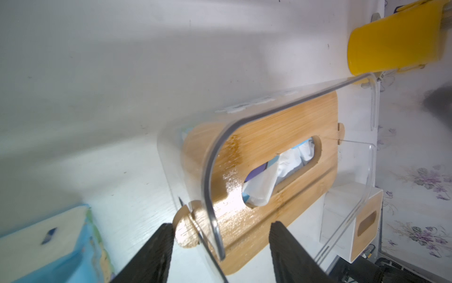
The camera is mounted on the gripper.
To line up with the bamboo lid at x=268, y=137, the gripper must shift right.
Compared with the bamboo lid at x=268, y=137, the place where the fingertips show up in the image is lower.
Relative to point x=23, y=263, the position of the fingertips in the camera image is higher.
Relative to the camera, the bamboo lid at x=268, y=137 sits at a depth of 119 millimetres.
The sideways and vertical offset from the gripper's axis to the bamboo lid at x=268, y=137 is 35 millimetres right and 36 millimetres up.
